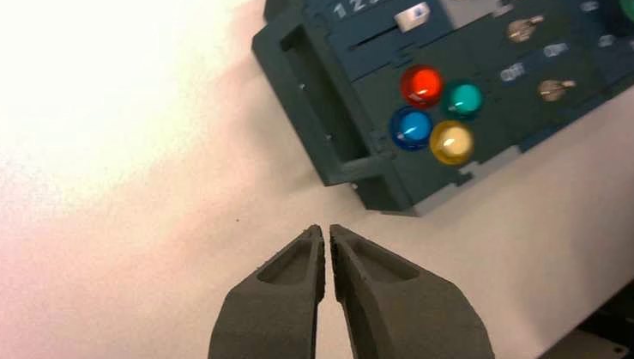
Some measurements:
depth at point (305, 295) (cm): 8
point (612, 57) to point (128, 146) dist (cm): 42
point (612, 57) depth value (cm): 32
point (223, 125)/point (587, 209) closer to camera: point (223, 125)
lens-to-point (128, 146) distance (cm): 31
